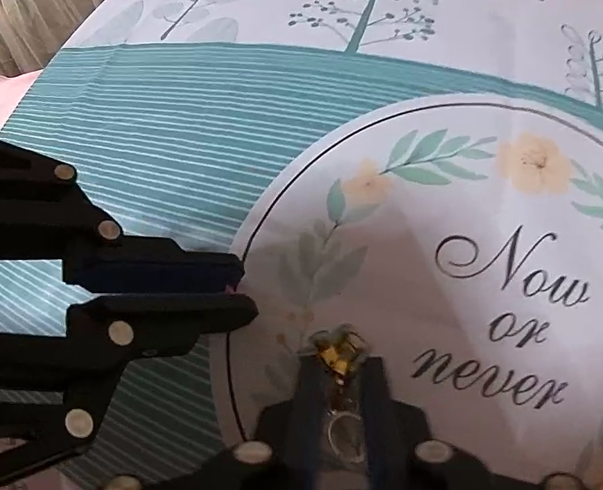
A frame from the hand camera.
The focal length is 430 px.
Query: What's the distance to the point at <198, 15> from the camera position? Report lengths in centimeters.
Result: about 24.7 cm
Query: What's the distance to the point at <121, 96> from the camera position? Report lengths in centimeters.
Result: about 22.3 cm
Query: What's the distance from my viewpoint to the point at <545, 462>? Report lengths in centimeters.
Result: about 10.6 cm
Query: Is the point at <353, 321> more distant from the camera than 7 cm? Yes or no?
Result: yes
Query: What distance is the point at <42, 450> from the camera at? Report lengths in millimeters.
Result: about 76 mm
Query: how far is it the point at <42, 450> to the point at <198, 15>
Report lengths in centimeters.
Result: about 26.1 cm
